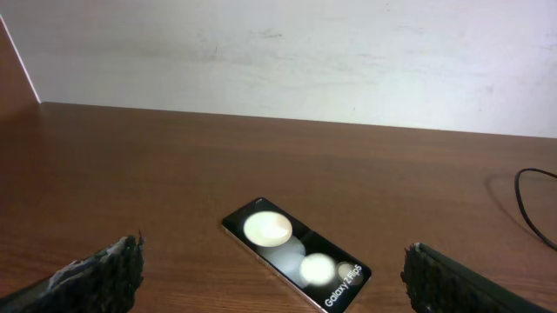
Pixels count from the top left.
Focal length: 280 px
1. how far is the phone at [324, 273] away from the gripper tips
~21.1 cm
